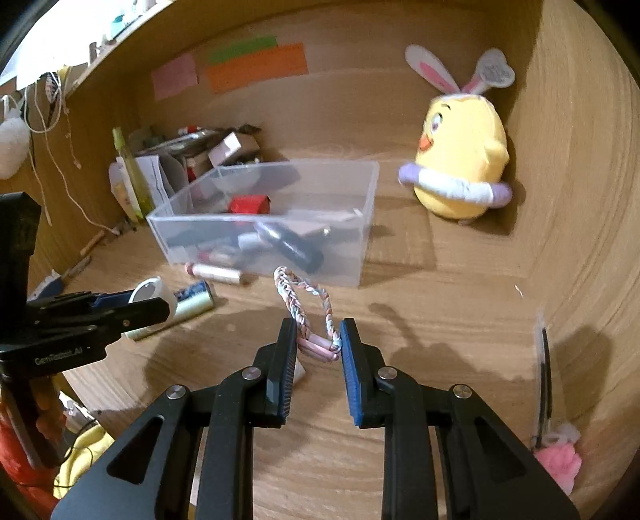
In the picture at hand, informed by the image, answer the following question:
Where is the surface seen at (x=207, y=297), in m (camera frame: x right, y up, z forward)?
(-0.106, -0.030, 0.226)

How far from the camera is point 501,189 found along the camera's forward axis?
0.703ft

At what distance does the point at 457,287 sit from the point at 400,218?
140 millimetres

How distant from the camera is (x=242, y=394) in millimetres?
64

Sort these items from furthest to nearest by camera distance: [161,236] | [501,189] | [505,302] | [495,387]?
[161,236] > [501,189] > [505,302] > [495,387]

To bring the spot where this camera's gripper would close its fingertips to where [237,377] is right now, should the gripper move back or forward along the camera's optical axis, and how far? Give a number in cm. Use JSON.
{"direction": "back", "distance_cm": 5.8}

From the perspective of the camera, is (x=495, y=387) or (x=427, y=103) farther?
(x=427, y=103)

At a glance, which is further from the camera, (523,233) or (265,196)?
(265,196)

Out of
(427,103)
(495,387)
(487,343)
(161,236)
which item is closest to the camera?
(495,387)

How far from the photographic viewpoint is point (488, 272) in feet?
0.740

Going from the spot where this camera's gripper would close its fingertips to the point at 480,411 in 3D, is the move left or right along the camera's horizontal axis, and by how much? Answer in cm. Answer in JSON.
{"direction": "right", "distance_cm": 4.6}

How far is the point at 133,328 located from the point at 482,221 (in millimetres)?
423

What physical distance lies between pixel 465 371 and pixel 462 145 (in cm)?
23.5

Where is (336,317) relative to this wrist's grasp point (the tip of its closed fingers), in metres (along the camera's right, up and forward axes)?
(0.017, -0.008, 0.081)

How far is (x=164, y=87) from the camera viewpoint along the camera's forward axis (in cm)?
38.3

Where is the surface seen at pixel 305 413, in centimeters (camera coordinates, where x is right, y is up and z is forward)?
(-0.7, -10.0, 14.7)

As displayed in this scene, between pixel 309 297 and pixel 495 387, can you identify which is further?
pixel 309 297

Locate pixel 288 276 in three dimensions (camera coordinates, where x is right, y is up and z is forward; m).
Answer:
(-0.016, -0.006, 0.146)

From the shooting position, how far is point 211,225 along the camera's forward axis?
0.229 m

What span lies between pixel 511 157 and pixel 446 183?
0.416ft

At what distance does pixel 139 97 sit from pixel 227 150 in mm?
379

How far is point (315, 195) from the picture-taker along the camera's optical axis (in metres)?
0.349

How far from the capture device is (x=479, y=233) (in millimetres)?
280

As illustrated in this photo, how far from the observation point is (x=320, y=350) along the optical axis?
0.397 feet

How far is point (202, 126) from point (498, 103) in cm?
55.5

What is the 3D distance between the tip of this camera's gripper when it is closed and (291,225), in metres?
0.104

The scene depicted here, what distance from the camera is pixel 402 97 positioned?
318mm
